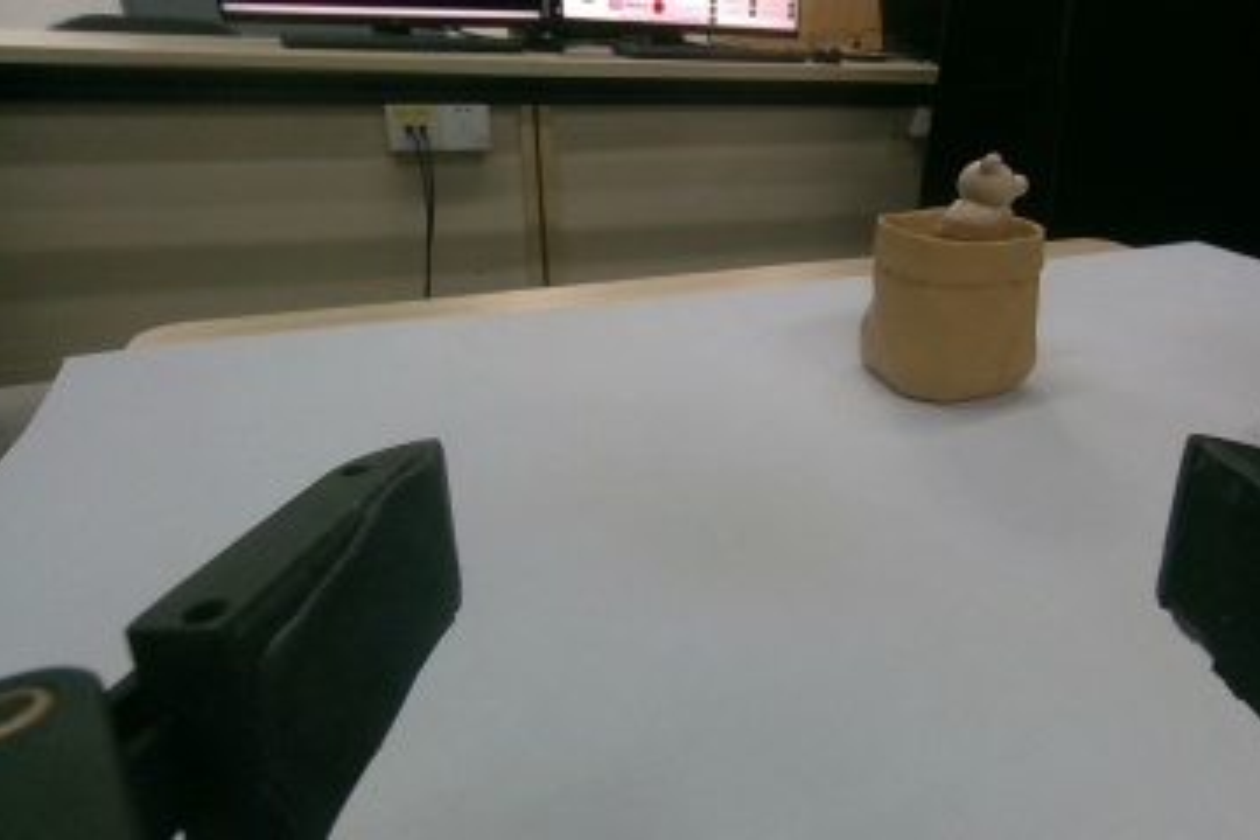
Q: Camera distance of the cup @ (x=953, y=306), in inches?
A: 13.0 in
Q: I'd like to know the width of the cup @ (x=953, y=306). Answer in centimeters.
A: 7.5 cm
